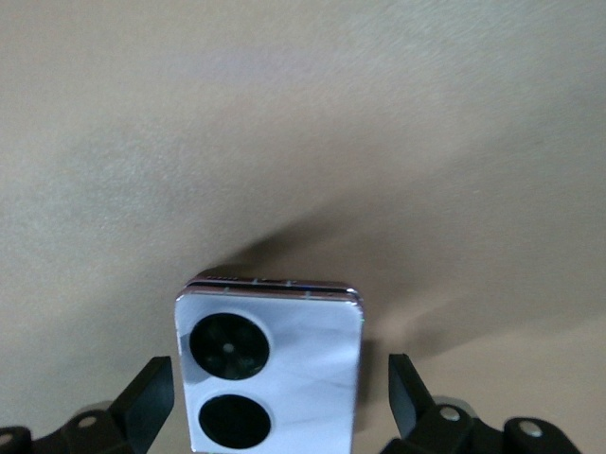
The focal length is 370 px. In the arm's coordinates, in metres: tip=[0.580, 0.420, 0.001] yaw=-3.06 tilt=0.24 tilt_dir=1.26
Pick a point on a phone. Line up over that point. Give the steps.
Phone: at (270, 347)
Spot straight below the gripper: (281, 361)
Offset right in the picture ~ -0.001 m
Offset up in the picture ~ 0.019 m
Picture right, in the arm's axes = (cos(yaw), sin(yaw)) = (cos(-3.06), sin(-3.06)) = (-0.997, -0.082)
Picture up, in the arm's axes = (-sin(yaw), cos(yaw)) = (0.082, -0.997)
Move = offset right * picture right + offset up * picture up = -0.001 * (-0.997, -0.082) + 0.019 * (0.082, -0.997) = (0.003, -0.019) m
Goal = tip + move = (0.580, 0.420) + (0.003, -0.019) = (0.583, 0.401) m
Distance to move = sqrt(0.003**2 + (-0.019)**2) = 0.019 m
Lined up already (within 0.02 m)? 0.019 < 0.02, so yes
